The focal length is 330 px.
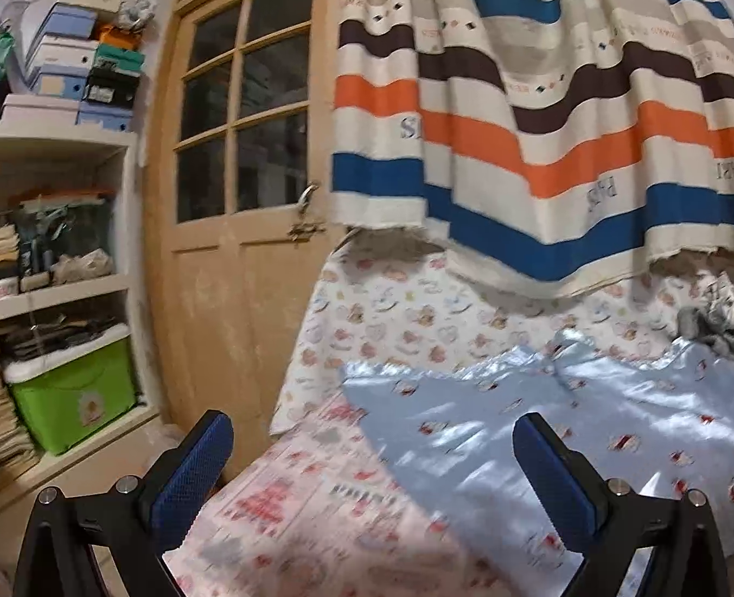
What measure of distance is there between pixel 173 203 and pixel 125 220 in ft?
0.599

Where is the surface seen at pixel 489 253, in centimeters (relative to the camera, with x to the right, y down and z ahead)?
(18.6, -7.0, 48.5)

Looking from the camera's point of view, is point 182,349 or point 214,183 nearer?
point 214,183

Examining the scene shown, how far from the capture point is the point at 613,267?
44.4cm

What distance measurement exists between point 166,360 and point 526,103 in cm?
129.5

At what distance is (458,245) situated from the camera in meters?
0.522

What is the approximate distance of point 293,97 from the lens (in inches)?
30.48

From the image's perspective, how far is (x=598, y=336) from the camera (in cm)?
47.8

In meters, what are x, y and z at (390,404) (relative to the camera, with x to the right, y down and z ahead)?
(0.027, 0.118, 0.360)

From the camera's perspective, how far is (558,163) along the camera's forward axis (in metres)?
0.434

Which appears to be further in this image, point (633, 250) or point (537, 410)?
point (633, 250)

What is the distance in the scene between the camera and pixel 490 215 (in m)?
0.457

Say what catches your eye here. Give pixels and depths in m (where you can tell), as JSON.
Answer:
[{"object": "striped curtain", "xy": [535, 118], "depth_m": 0.468}, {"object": "green box", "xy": [74, 394]}, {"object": "wooden door", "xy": [242, 172], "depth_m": 0.859}]

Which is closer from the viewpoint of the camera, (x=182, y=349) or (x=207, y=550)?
(x=207, y=550)

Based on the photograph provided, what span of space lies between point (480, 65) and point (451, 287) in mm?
376

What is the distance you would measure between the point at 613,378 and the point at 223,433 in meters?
0.425

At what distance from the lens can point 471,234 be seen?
1.621 feet

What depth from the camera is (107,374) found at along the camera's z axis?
752 mm
